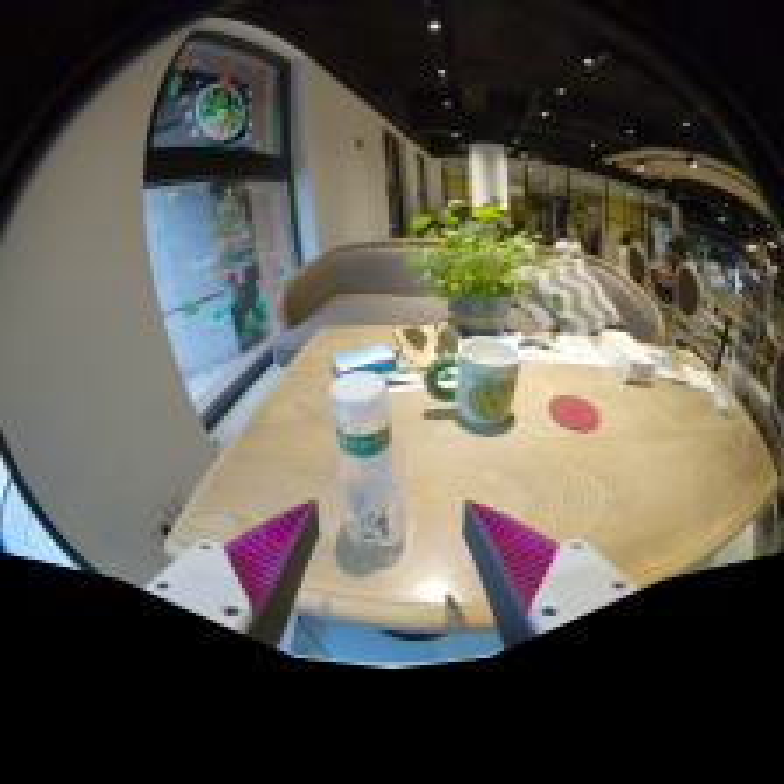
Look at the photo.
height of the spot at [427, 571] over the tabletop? Its height is 0.0 centimetres.
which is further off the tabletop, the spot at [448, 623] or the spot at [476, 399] It's the spot at [476, 399].
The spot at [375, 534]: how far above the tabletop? Its height is 2.5 centimetres.
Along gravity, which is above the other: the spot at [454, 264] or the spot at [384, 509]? The spot at [454, 264] is higher.
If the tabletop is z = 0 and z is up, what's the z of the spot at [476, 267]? Its height is 16.5 centimetres.
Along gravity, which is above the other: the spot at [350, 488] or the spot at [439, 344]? The spot at [350, 488] is higher.
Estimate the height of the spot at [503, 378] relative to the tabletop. It's 7.7 centimetres up.
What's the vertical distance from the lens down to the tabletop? It's 26.5 centimetres up.
